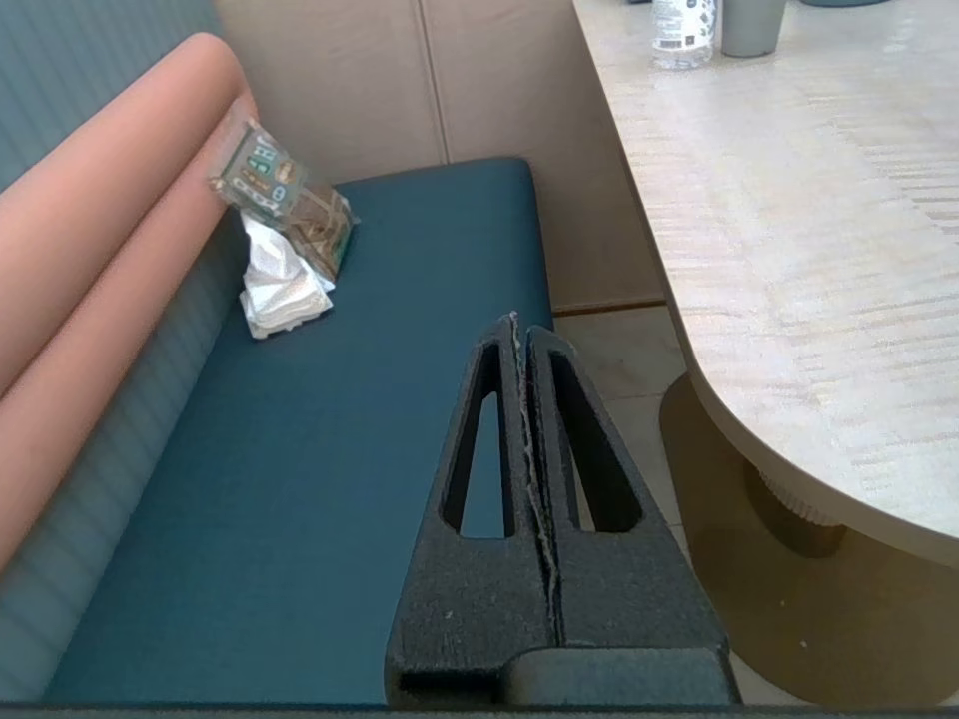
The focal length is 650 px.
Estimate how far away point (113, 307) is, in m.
0.717
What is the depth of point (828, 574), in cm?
97.9
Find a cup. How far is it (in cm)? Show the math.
Pixel: (746, 41)
Opposite edges: (721, 28), (779, 28)
Size in pixels = 779 − 721 = 58 px
Physical size ≈ 6.3 cm
Depth = focal length × physical size ÷ size in pixels = 650 × 6.3 ÷ 58 = 70.6 cm
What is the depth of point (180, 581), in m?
0.687
